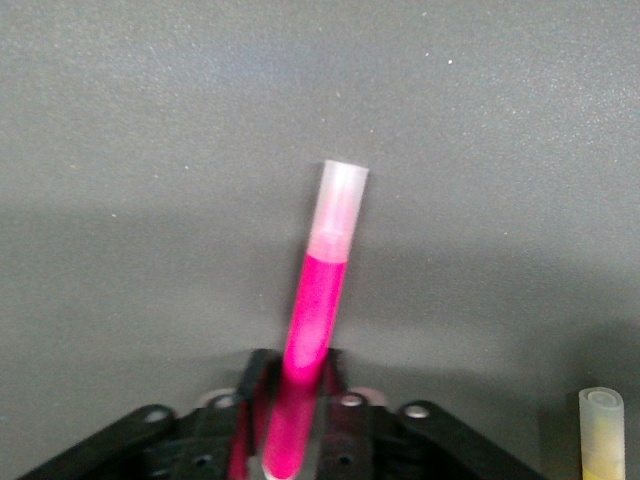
1. In this picture, how far from the camera is the spot at pixel (369,39)? Tell me briefly.
Looks like 13.6 centimeters.
2. What distance separates the spot at pixel (435,279) from the camera? Answer in a sentence.
Its depth is about 15.4 centimeters.
3. checking depth order, the spot at pixel (196,444) or the spot at pixel (228,89) nearer the camera? Tell me briefly.
the spot at pixel (196,444)
